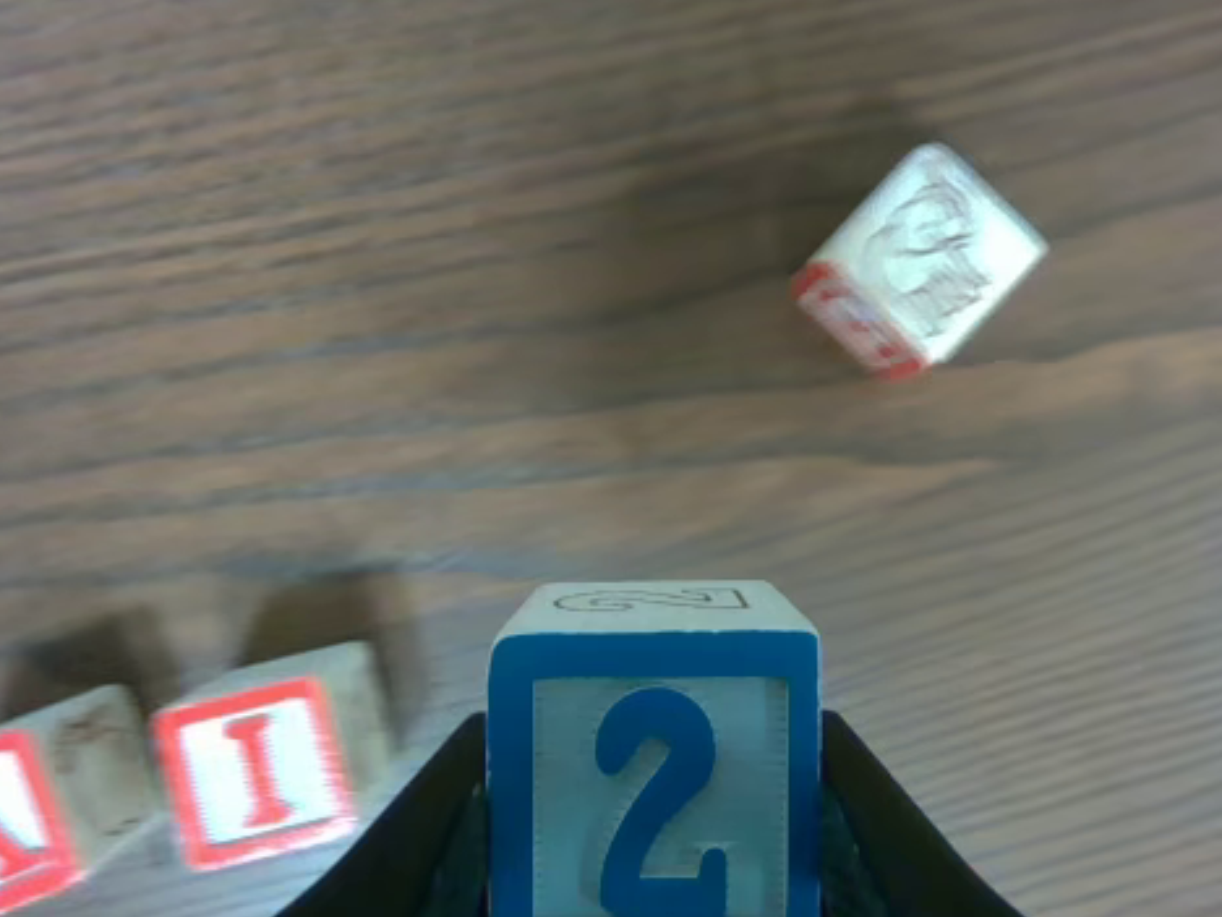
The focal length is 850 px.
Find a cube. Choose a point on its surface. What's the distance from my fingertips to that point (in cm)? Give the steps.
Where the fingertips would meet: pixel (638, 758), depth: about 9.5 cm
Cube: pixel (654, 675), depth: about 7.5 cm
Forward = object depth - fingertip depth = 7.5 - 9.5 = -2.0 cm
Right of the fingertips: about 0.2 cm
Down from the fingertips: about -1.4 cm
Straight-line distance = sqrt(forward^2 + right^2 + down^2) = sqrt((-2.0)^2 + 0.2^2 + (-1.4)^2) = 2.4 cm
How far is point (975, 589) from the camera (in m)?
0.187
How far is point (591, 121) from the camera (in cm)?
18.4
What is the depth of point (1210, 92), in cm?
18.9
